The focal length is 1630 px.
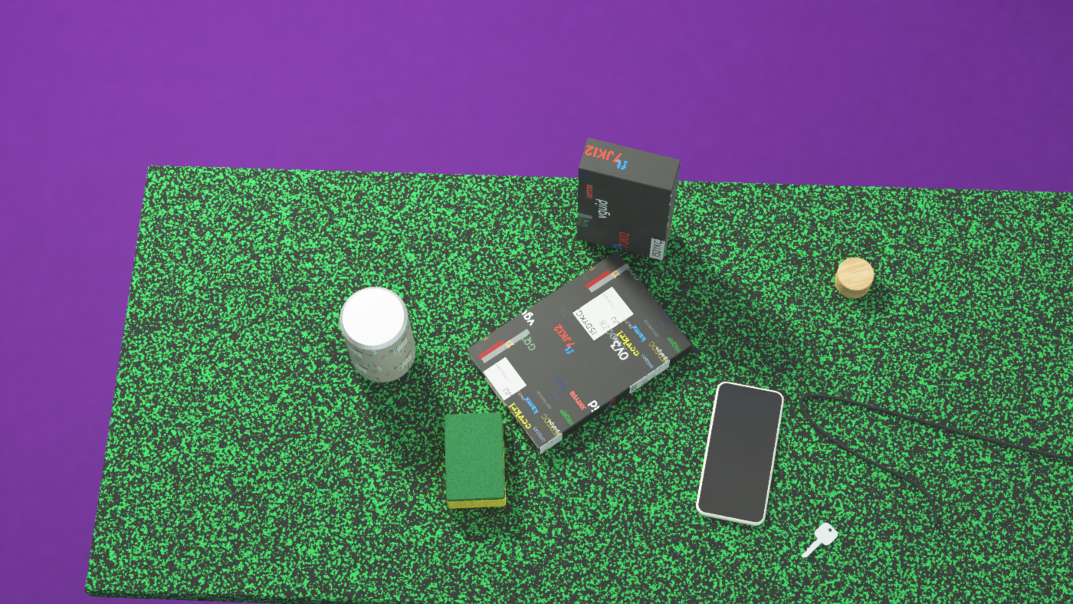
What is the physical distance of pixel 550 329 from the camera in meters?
1.843

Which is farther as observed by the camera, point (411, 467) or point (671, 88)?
point (671, 88)

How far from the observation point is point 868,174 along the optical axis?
8.947ft

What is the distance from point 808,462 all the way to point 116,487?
766 mm

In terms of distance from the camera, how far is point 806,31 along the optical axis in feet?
9.308

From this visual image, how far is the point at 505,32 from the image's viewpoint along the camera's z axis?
2845 mm

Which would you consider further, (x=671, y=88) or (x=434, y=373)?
(x=671, y=88)

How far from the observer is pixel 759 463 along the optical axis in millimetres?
1792

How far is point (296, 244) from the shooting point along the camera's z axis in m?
1.913

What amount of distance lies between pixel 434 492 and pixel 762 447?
1.201ft

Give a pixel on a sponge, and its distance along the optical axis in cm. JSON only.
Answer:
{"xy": [474, 460], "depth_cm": 177.1}

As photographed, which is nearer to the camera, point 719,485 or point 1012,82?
point 719,485

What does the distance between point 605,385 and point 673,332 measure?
10.1 centimetres

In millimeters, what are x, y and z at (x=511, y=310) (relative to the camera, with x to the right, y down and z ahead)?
(-29, 10, 1876)

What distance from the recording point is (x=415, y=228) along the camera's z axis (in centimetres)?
191.9

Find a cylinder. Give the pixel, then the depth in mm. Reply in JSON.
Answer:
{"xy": [854, 277], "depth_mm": 1859}

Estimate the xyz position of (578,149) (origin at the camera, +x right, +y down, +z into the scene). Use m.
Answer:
(0.071, -0.259, 2.754)

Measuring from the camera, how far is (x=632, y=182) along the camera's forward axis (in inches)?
68.41

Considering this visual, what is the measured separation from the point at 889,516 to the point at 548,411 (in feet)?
1.279
